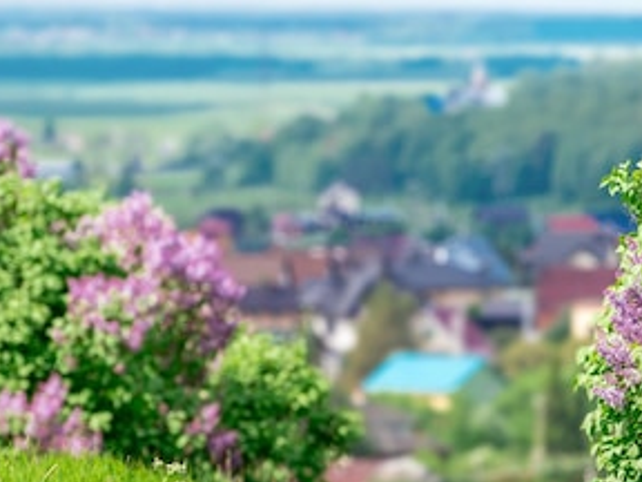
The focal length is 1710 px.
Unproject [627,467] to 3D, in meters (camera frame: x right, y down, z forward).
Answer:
(1.66, 1.23, 9.22)

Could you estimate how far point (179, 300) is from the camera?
43.8ft

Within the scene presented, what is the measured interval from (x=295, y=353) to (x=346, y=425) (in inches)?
29.7

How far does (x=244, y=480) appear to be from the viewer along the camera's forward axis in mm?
13871

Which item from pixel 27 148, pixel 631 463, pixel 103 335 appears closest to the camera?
pixel 631 463

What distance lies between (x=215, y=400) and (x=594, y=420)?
5.02 meters

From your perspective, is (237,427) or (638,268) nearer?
(638,268)

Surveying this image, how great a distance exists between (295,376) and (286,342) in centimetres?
72

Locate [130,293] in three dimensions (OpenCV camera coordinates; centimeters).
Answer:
(-144, 40, 1304)

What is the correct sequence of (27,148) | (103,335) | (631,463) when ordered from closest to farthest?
(631,463) → (103,335) → (27,148)

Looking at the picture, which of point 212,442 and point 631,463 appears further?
point 212,442

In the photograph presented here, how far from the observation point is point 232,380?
14044 millimetres

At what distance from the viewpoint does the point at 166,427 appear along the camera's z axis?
1326 cm

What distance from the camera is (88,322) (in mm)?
12916

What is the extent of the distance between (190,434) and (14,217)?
2244 millimetres

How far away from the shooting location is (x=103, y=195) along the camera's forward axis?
49.1 ft

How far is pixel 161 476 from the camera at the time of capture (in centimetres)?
1061

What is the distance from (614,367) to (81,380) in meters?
5.10

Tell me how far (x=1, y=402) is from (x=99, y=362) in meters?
0.77

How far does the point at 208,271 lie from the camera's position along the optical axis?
13.4 metres

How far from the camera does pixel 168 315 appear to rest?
13.3m

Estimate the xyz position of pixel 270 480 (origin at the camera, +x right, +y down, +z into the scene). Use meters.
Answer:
(-0.41, 1.94, 13.91)
